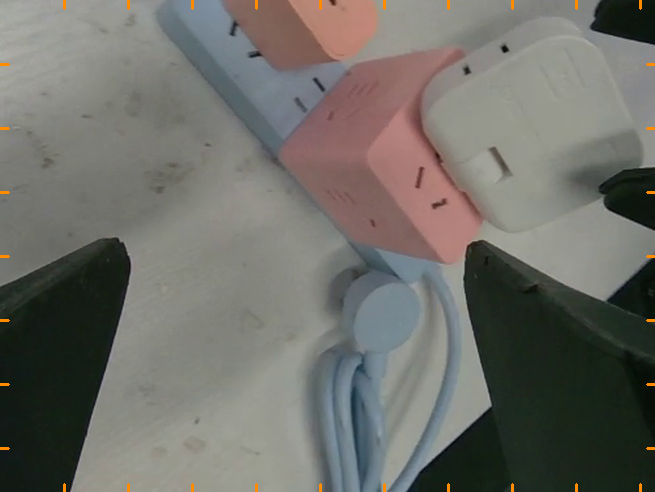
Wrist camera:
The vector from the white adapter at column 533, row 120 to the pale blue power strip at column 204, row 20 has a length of 12.5 cm.
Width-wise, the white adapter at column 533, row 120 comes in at 5.7 cm.
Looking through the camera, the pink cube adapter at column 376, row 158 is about 18.6 cm away.
